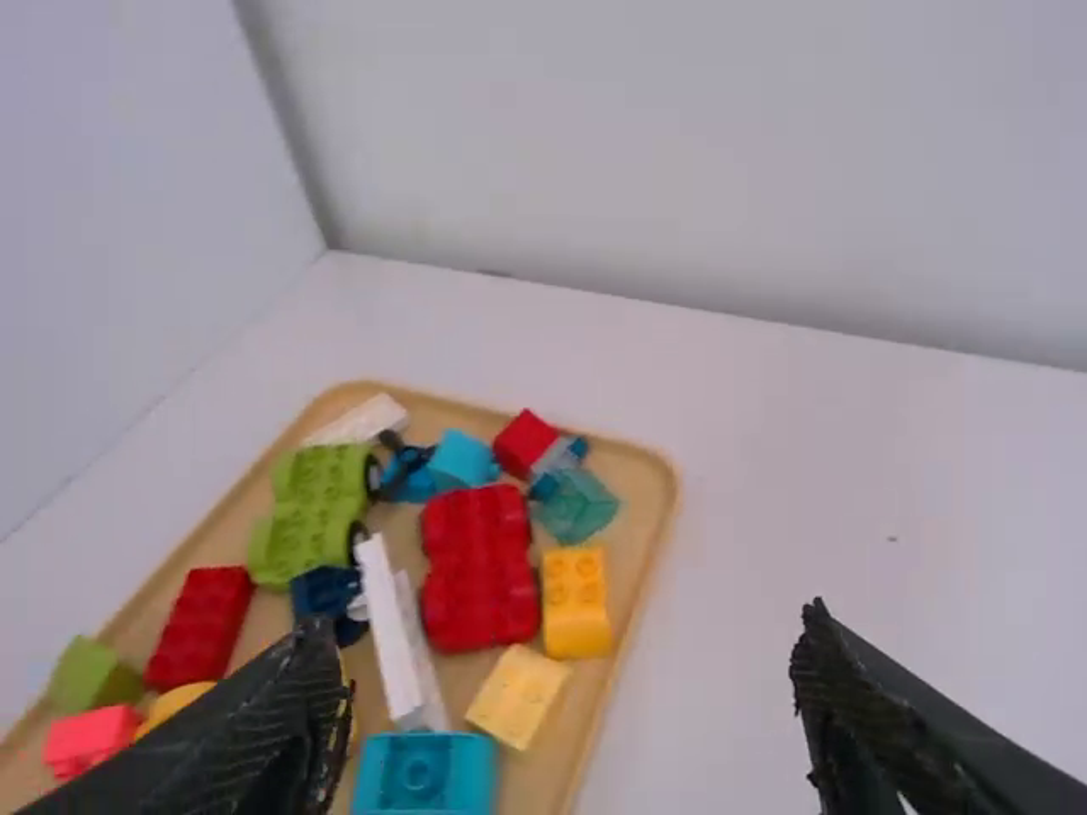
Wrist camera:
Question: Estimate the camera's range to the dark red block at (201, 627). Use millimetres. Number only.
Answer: 340

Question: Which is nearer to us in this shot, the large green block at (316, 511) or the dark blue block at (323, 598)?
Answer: dark blue block

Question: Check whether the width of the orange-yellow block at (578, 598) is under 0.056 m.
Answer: yes

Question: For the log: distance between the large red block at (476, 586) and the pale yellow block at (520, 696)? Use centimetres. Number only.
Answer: 6.2

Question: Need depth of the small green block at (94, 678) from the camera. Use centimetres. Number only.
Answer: 31.6

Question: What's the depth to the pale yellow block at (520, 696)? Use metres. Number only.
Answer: 0.305

